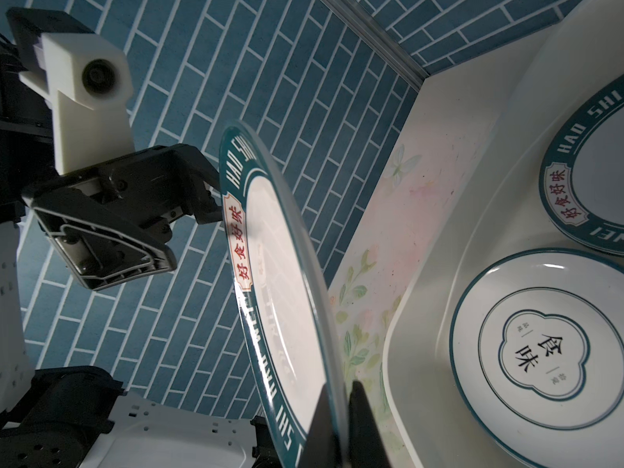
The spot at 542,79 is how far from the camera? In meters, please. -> 0.259 meters
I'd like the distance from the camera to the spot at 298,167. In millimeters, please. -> 646 millimeters
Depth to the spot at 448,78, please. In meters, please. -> 0.546 meters
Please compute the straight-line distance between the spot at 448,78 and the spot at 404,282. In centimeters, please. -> 42.5 centimeters
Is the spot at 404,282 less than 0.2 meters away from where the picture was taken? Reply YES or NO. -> NO
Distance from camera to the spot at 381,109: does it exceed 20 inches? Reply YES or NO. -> YES
